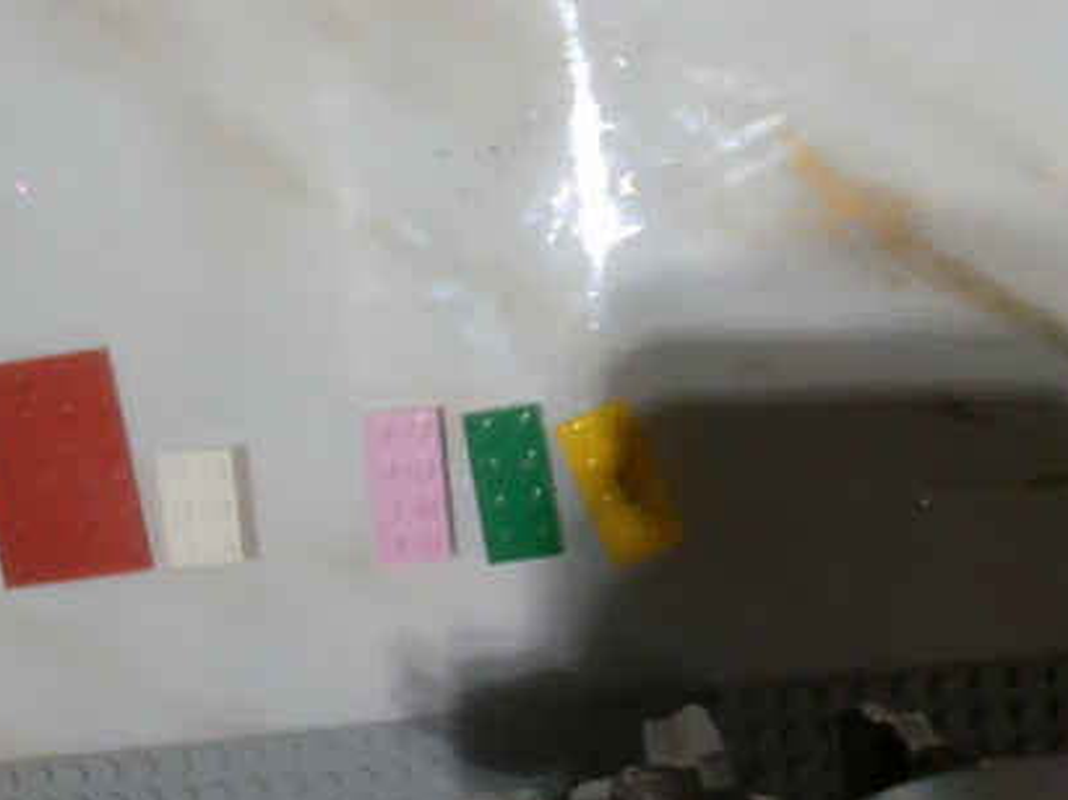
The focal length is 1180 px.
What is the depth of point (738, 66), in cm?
23.4
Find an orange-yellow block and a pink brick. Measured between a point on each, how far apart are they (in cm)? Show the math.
Orange-yellow block: at (600, 444), depth ≈ 24.3 cm
Pink brick: at (397, 431), depth ≈ 24.4 cm
Offset in the image plane ≈ 4.2 cm
Depth offset = 24.4 - 24.3 = 0.1 cm
Total distance = sqrt(offset in the image plane^2 + depth offset^2) = sqrt(4.2^2 + 0.1^2) = 4.2 cm
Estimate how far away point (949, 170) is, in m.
0.236
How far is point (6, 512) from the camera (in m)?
0.254
